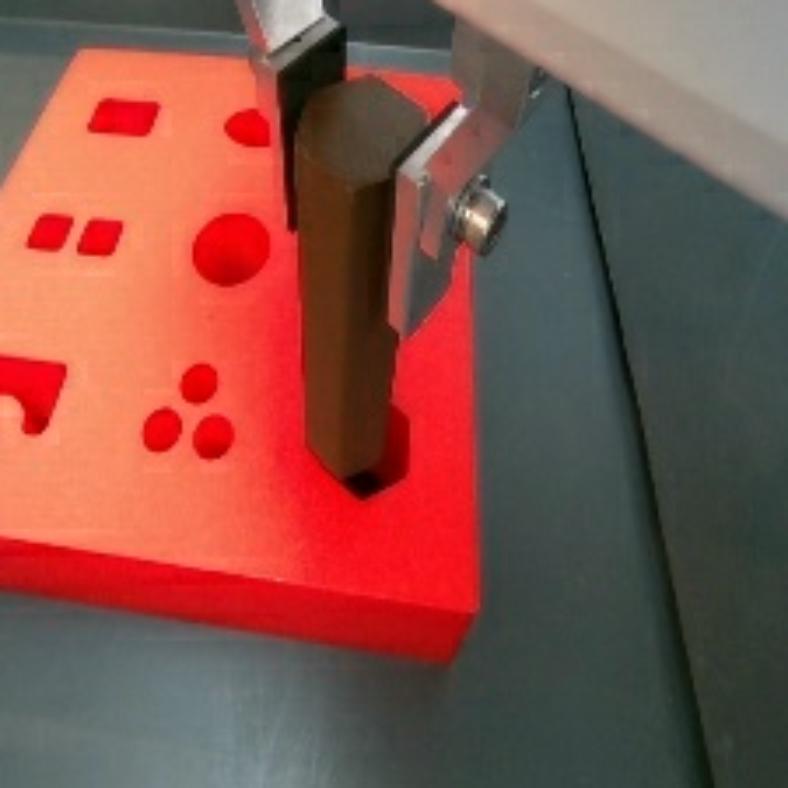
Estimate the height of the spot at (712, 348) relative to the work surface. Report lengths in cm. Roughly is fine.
It's 4 centimetres up.
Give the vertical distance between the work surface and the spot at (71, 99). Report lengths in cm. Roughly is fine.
It's 5 centimetres up.
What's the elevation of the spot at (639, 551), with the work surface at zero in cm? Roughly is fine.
Its height is 0 centimetres.
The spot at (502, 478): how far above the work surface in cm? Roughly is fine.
It's 0 centimetres up.
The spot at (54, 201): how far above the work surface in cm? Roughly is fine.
It's 5 centimetres up.
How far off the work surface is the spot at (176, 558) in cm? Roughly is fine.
Its height is 5 centimetres.
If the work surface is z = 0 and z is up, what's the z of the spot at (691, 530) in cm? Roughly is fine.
Its height is 2 centimetres.
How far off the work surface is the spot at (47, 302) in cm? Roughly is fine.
It's 5 centimetres up.
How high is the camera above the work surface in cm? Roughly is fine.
It's 23 centimetres up.
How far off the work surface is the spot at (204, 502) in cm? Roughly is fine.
It's 5 centimetres up.
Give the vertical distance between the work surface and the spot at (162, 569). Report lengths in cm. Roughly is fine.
Its height is 4 centimetres.
